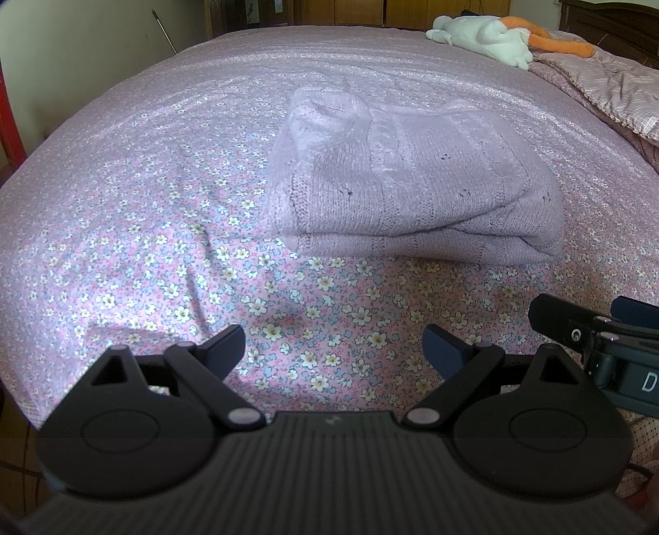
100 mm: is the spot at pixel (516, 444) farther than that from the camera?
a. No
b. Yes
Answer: a
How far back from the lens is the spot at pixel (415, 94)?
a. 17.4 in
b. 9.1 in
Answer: a
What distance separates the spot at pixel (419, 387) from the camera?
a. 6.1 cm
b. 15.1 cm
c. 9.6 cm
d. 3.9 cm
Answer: b
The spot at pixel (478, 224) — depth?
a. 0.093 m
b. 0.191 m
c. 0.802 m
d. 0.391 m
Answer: b
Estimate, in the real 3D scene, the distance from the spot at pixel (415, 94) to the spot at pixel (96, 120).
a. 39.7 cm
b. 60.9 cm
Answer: b
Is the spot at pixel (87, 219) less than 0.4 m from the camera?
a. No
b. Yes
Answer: b
